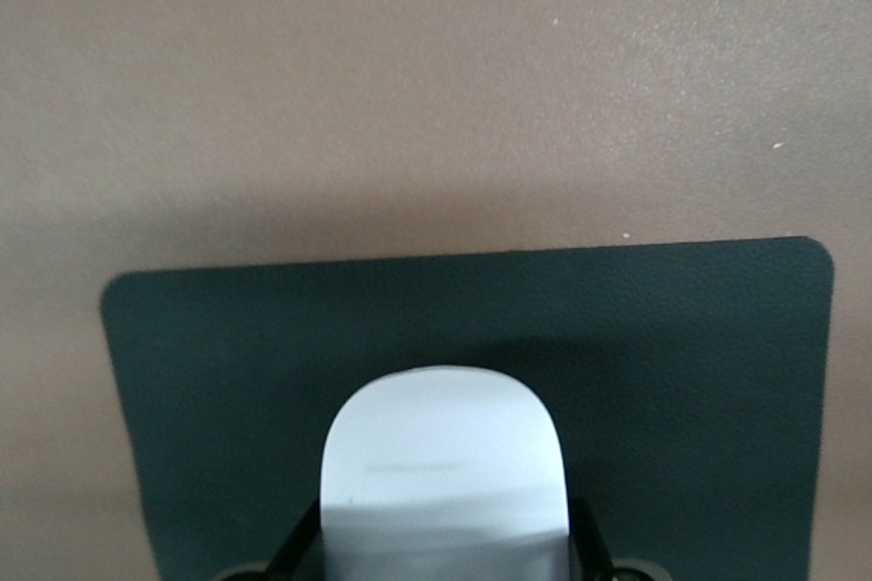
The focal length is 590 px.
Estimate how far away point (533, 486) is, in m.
0.146
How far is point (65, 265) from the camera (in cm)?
16.8
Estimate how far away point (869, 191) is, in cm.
16.2
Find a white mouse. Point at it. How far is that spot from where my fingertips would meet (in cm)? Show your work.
Where the fingertips would meet: pixel (452, 524), depth: about 16.4 cm
White mouse: pixel (445, 504), depth: about 14.5 cm
Forward = object depth - fingertip depth = 14.5 - 16.4 = -1.9 cm
Right of the fingertips: about 0.0 cm
Down from the fingertips: about -1.2 cm
Total distance = sqrt(forward^2 + right^2 + down^2) = sqrt((-1.9)^2 + 0.0^2 + (-1.2)^2) = 2.2 cm
